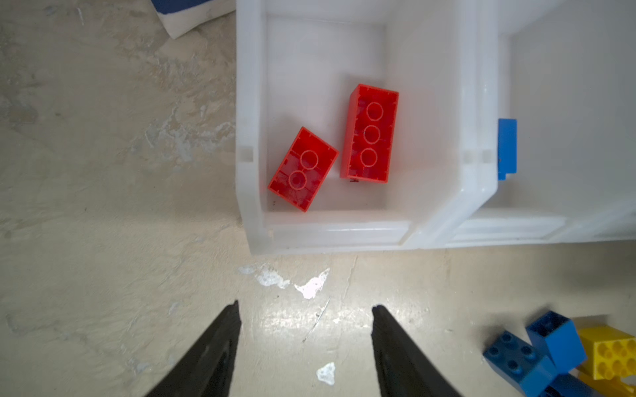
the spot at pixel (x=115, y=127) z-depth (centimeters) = 16.3
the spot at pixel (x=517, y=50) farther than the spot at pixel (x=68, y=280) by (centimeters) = 3.3
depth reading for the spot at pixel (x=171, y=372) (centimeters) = 6.1
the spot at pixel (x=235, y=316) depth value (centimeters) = 8.9
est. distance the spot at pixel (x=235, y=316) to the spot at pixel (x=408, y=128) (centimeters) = 14.7
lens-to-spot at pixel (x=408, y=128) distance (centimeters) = 15.4
